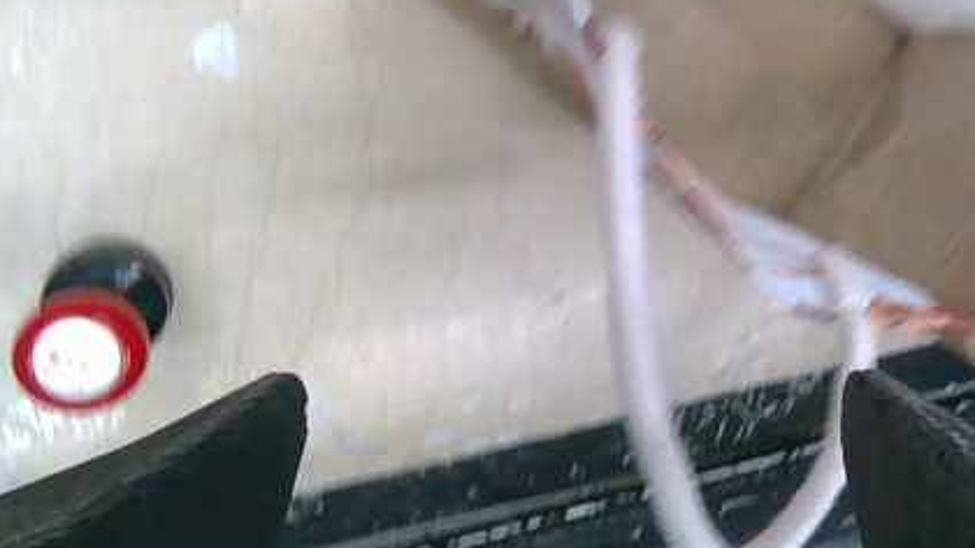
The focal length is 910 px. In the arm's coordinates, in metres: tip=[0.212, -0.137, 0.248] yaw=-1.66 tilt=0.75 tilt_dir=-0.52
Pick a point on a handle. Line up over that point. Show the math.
Handle: at (630, 279)
Spot straight below the gripper: (381, 215)
Gap right in the image ≈ 0.027 m
Gap up in the image ≈ 0.008 m, after correcting for the viewing angle (in raw pixels, the point is below the landing spot)
Image right, in the arm's axes = (cos(yaw), sin(yaw)) = (cos(-1.66), sin(-1.66)) = (-0.089, -0.996)
Image up, in the arm's axes = (-sin(yaw), cos(yaw)) = (0.996, -0.089)
Move = gap right × image right + gap up × image up = 0.027 × (-0.089, -0.996) + 0.008 × (0.996, -0.089) = (0.006, -0.028) m
New position = tip + move = (0.212, -0.137) + (0.006, -0.028) = (0.218, -0.165) m
Length of the move = √(0.006² + (-0.028)²) = 0.029 m
Already lined up (within 0.02 m)? 0.029 ≥ 0.02, so no
